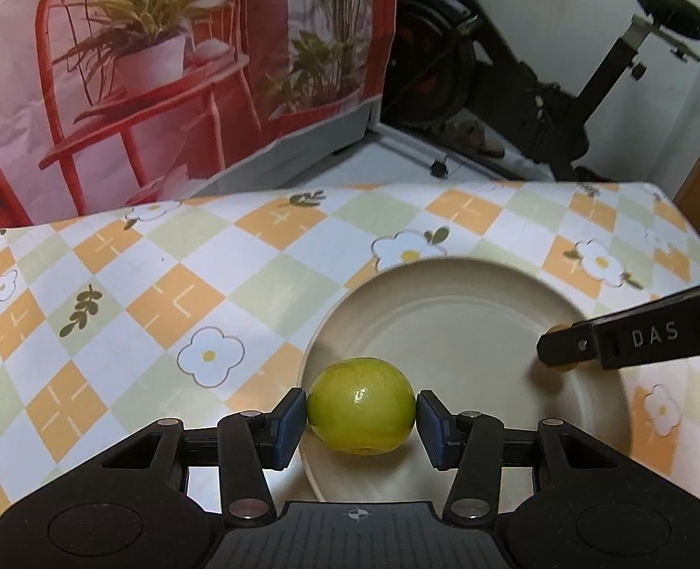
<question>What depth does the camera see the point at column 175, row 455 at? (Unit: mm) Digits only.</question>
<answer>78</answer>
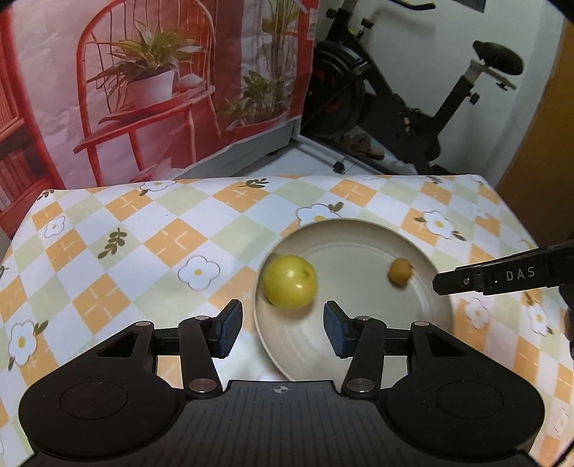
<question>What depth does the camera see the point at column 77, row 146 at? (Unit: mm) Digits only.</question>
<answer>478</answer>
